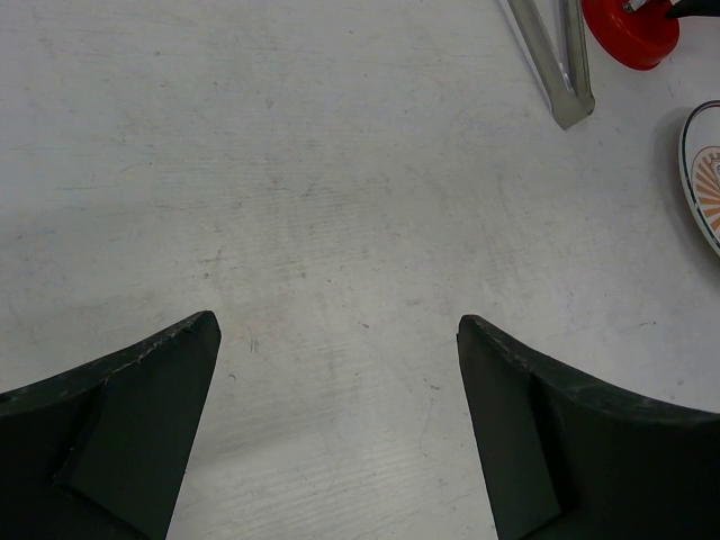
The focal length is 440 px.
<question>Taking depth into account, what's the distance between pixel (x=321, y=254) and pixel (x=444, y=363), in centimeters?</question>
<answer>10.2 cm</answer>
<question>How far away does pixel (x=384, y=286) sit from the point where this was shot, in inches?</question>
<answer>10.8 in</answer>
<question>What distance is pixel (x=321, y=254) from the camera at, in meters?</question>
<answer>0.265 m</answer>
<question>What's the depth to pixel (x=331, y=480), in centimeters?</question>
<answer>23.3 cm</answer>
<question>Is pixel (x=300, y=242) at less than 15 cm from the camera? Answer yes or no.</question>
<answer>no</answer>
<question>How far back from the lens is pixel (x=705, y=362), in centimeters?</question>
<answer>35.8 cm</answer>
